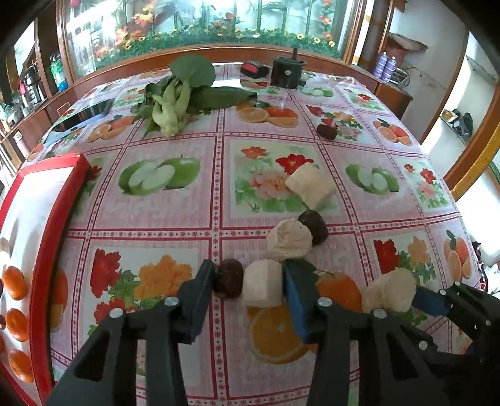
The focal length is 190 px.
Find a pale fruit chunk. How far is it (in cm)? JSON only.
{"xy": [263, 287], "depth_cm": 10.5}
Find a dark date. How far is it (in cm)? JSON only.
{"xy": [230, 281], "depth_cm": 11.1}
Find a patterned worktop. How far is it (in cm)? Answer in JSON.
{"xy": [175, 219], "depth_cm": 14.3}
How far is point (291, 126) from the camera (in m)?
0.226
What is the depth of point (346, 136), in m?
0.230
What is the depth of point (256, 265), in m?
0.114
